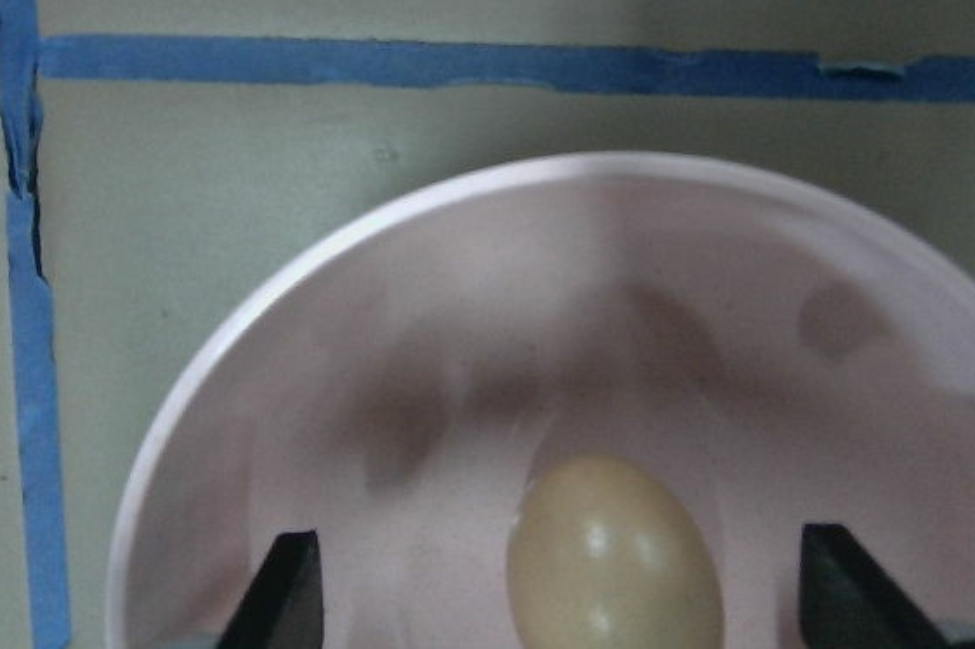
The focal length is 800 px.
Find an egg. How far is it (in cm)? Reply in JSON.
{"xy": [613, 582], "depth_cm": 15.7}
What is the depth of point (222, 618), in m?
0.145
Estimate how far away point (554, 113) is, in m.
0.175
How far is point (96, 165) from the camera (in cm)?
17.8
